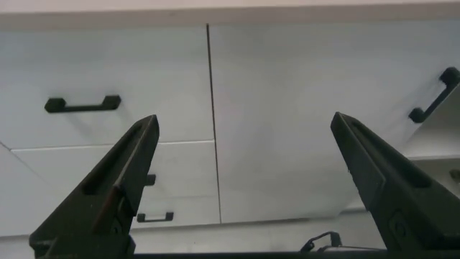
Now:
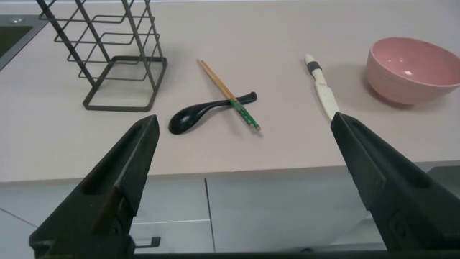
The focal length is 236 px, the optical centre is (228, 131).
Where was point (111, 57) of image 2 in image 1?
out of view
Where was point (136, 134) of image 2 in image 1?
on the gripper
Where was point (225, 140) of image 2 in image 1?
out of view
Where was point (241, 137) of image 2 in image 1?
out of view
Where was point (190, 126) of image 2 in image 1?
out of view
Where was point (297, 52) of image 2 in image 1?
out of view
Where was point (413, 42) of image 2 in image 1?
out of view
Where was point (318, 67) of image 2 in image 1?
out of view
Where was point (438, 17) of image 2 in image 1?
out of view
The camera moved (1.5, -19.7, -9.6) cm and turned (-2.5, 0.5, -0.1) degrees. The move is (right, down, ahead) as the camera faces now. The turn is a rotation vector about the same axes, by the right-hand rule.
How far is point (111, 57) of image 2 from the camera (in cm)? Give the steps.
In image 1: out of view, so can't triangulate
Depth ≈ 46.9 cm
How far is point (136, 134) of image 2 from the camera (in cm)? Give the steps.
In image 1: it moves with the camera, so can't triangulate
Depth ≈ 10.6 cm
